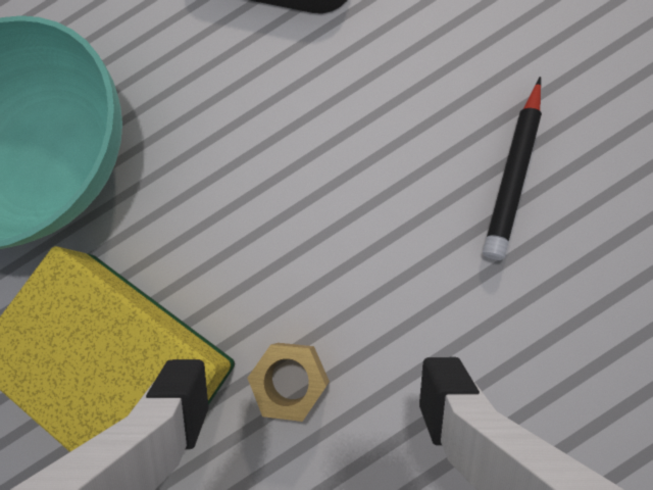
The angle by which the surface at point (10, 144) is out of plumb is 90 deg.
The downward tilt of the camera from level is 78 deg.
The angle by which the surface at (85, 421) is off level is 0 deg.
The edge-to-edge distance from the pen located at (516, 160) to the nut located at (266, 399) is 9.5 centimeters.
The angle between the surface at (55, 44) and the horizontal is 64 deg.
